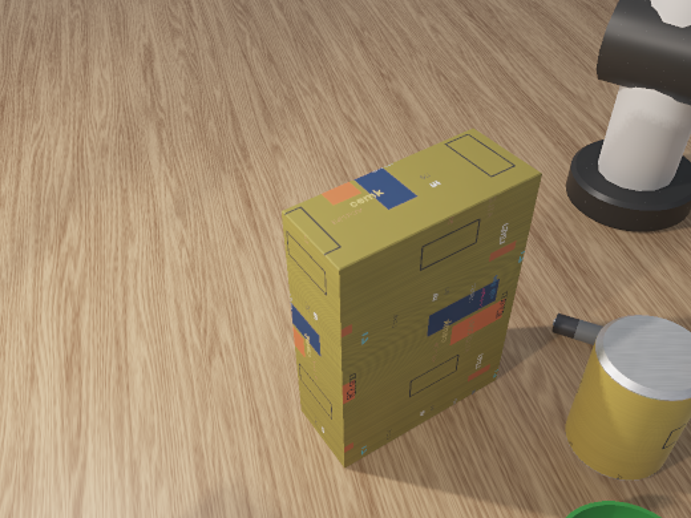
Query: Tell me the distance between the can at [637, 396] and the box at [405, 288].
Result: Around 16.9 cm, point to point.
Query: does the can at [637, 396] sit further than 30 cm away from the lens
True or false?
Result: true
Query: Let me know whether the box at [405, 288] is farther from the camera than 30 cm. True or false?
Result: true
